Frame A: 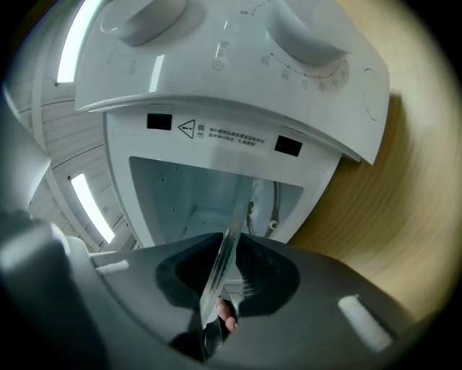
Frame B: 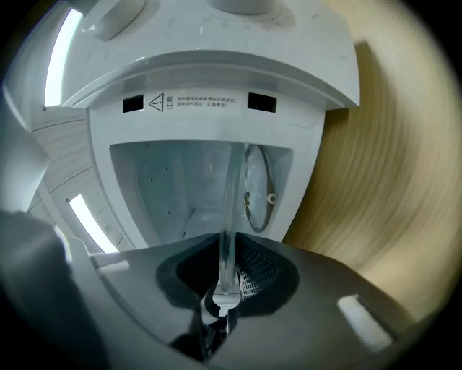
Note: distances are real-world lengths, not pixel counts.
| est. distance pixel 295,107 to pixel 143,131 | 0.118 meters |
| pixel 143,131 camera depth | 0.065 meters |
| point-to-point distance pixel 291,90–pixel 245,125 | 0.046 meters |
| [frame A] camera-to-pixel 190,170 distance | 0.329 meters |
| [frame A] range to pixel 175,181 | 0.257 meters |
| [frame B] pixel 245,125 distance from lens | 0.072 meters |
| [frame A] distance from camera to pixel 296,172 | 0.084 meters |
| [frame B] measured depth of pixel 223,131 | 0.072 meters |
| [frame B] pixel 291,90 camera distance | 0.061 meters |
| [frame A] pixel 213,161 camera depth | 0.079 meters |
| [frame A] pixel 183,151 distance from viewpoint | 0.076 meters |
